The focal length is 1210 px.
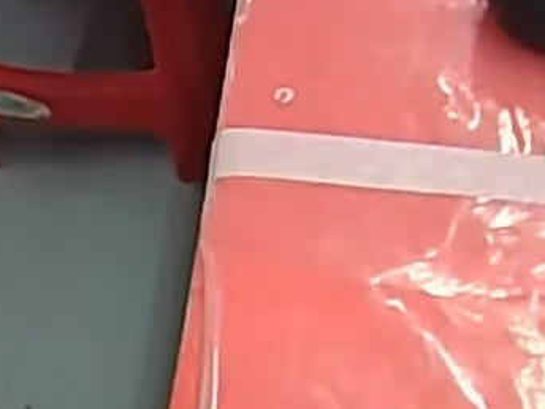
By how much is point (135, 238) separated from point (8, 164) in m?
0.20

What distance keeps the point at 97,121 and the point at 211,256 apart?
0.99m

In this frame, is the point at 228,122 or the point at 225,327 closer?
the point at 225,327

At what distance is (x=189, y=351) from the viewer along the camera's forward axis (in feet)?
1.14

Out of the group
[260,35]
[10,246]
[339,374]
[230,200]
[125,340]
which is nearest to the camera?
[339,374]

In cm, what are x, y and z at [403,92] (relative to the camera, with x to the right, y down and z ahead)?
(4.2, -3.6, 39.2)

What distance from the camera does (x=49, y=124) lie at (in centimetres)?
136.3

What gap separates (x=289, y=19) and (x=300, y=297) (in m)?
0.11

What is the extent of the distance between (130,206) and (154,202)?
0.03 metres

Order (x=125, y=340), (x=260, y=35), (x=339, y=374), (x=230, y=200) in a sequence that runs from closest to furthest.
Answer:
(x=339, y=374) → (x=230, y=200) → (x=260, y=35) → (x=125, y=340)

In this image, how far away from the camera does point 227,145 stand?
0.39 meters

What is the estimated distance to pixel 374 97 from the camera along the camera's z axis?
393 mm

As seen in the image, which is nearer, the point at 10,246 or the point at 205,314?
the point at 205,314

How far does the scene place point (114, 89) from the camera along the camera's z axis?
4.250ft

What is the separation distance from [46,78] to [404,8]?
0.94 metres

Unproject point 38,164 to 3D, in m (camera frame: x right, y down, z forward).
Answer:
(-0.263, -0.045, 1.400)

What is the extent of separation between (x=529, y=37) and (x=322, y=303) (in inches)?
4.58

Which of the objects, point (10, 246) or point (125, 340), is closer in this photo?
point (125, 340)

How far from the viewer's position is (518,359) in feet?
1.07

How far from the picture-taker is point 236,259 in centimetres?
36.0

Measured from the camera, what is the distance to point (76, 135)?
1372 millimetres

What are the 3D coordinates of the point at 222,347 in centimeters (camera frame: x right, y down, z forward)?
(-1.4, 4.0, 34.1)

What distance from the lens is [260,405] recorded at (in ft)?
1.07
